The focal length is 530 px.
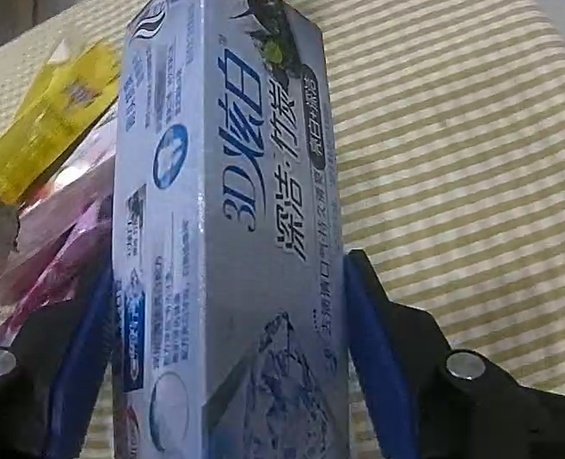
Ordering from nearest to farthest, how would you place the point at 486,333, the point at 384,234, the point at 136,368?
1. the point at 136,368
2. the point at 486,333
3. the point at 384,234

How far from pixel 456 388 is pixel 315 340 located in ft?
0.113

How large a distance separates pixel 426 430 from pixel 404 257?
0.616 feet

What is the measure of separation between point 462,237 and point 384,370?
17.7cm

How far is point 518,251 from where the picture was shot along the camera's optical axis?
0.785ft

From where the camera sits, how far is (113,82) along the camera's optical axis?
0.994ft

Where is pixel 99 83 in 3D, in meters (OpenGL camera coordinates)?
(-0.112, 0.087, -0.300)

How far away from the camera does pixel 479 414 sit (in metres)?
0.074

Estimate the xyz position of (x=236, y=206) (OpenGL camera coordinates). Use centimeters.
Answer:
(-0.9, 0.4, -9.8)

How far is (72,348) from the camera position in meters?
0.086

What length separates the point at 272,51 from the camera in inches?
4.60

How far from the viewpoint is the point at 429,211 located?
10.31 inches

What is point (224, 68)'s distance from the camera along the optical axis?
0.339ft

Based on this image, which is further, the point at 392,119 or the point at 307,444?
the point at 392,119

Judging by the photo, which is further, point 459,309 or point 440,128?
point 440,128

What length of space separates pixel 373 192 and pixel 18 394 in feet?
0.738

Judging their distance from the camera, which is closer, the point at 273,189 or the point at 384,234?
the point at 273,189

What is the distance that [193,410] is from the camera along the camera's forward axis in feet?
0.275

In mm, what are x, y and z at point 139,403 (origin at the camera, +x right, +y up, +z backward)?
(-25, -33, -92)

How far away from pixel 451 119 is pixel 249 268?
21.2 centimetres

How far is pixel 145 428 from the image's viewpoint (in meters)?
0.090

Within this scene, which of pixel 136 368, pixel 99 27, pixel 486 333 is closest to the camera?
pixel 136 368

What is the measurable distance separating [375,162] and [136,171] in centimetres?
19.5
